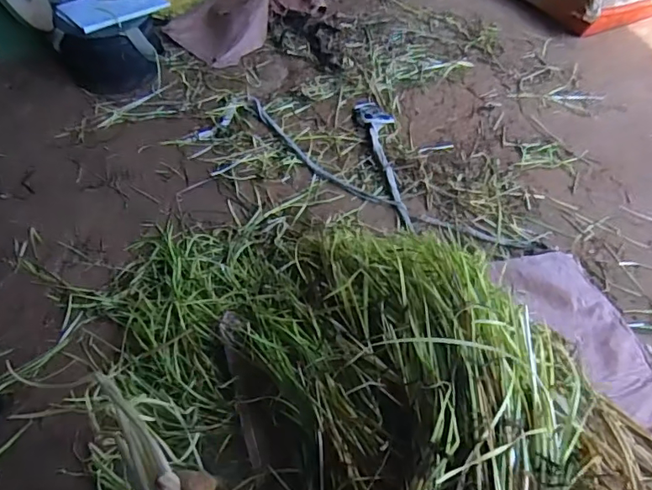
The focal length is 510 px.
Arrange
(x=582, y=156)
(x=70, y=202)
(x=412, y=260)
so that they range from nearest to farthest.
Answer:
1. (x=412, y=260)
2. (x=70, y=202)
3. (x=582, y=156)

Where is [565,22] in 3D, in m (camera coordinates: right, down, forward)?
(0.705, -0.661, 1.647)

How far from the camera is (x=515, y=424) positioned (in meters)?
0.566

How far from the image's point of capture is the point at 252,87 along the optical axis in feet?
4.711

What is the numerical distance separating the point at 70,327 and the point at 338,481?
592mm

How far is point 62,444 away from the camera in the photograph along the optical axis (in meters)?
0.774

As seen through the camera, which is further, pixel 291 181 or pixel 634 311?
pixel 291 181

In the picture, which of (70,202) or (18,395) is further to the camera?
(70,202)

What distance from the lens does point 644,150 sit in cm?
130.3

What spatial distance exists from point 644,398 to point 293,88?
1073mm

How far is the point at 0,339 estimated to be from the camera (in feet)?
2.868

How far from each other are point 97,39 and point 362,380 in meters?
1.162

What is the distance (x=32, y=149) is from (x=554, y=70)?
1427 millimetres

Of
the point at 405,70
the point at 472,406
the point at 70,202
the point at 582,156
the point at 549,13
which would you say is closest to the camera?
the point at 472,406

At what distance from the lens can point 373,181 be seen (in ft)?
3.959

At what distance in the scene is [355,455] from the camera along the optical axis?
23.96 inches

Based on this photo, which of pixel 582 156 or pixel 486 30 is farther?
pixel 486 30

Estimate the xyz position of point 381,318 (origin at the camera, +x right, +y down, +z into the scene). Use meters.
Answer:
(0.075, 0.103, 0.708)

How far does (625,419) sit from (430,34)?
1261 mm

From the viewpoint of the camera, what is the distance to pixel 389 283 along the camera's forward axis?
736 millimetres

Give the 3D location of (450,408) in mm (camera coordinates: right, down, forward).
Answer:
(138, 185, 580)

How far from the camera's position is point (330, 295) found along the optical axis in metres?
0.797

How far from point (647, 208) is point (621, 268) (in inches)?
8.15
